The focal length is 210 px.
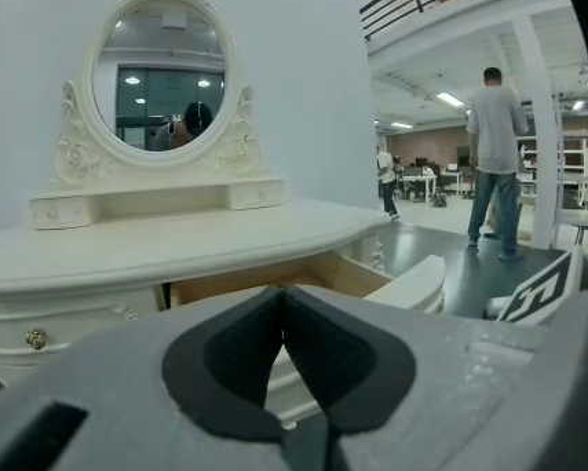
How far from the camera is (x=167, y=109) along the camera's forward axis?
0.49 meters

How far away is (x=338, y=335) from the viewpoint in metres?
0.08

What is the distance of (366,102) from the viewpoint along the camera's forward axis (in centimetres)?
88.8

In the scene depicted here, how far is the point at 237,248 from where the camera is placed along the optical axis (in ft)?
0.97

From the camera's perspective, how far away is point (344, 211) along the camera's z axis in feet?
1.64

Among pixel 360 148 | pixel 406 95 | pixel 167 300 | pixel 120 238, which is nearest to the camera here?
pixel 167 300

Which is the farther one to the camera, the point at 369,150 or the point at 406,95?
the point at 406,95

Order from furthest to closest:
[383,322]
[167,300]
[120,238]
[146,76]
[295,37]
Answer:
[295,37], [146,76], [120,238], [167,300], [383,322]

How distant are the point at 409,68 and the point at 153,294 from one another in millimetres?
4257

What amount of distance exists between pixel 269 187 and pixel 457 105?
569.7 cm

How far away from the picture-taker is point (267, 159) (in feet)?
2.21

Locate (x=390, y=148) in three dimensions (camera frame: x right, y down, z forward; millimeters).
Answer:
(2615, -2225, 4976)

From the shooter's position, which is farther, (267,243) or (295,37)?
(295,37)

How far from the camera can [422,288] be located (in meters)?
0.22

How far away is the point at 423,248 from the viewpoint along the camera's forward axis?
6.852 feet

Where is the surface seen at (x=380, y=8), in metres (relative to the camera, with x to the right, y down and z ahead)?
(1.543, -3.558, 2.031)

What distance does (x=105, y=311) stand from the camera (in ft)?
0.75

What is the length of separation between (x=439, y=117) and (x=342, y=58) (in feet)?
16.80

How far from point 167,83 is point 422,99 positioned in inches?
206.05

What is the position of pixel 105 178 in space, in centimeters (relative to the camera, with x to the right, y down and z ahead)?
(-52.0, -13.2, 43.4)

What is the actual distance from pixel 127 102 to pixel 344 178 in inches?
34.33

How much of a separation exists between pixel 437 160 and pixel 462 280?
15.115 feet

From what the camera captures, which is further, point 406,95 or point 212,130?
point 406,95
